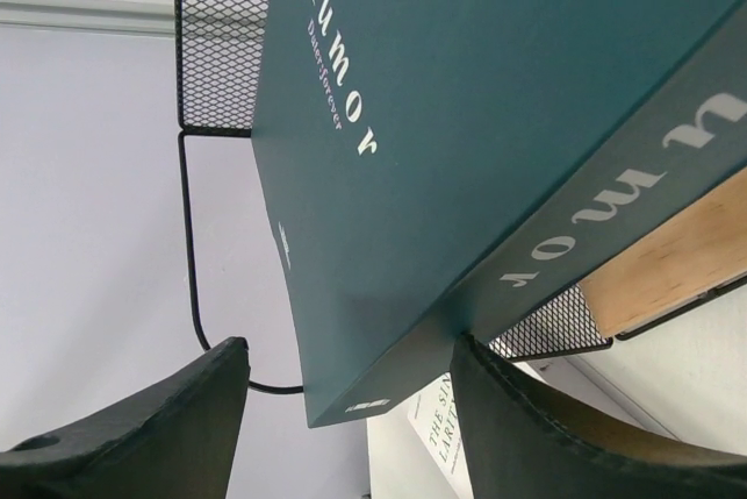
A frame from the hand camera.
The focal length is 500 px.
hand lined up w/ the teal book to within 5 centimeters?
No.
